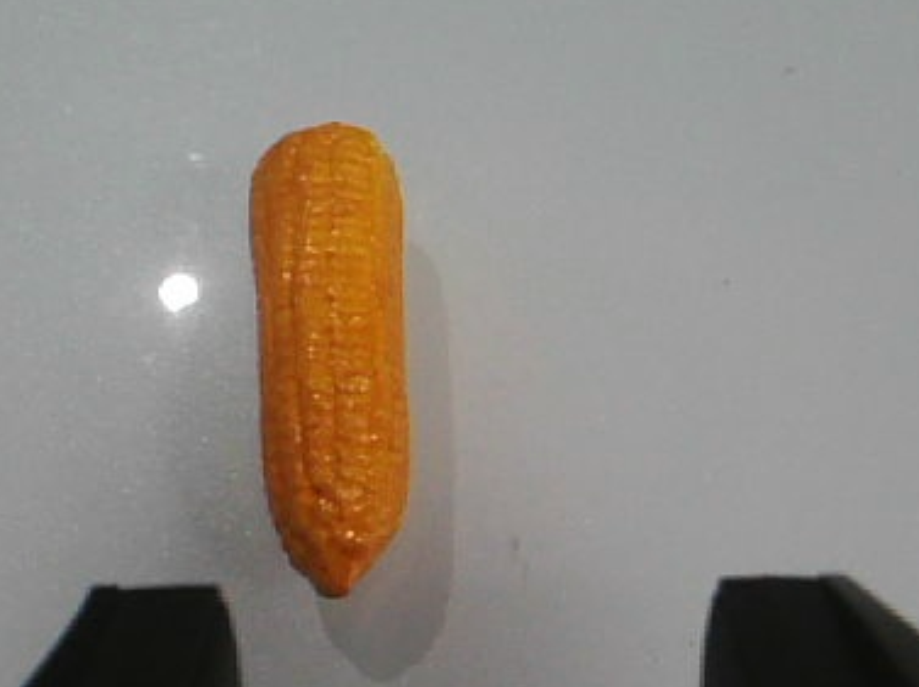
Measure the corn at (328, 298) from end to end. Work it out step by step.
Real span ≈ 13.2 cm
Edge pixels: (323, 125), (339, 595)
Apparent span = √((339 − 323)² + (595 − 125)²) = 470 px
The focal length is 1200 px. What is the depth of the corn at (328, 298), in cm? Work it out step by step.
Distance from the camera = focal length × real span / apparent span = 1200 × 13.2 / 470 = 33.7 cm
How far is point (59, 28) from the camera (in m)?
0.419
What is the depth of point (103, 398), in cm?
35.3
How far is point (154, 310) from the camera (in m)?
0.366
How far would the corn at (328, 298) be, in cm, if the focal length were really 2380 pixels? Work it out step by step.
Distance from the camera = focal length × real span / apparent span = 2380 × 13.2 / 470 = 66.8 cm
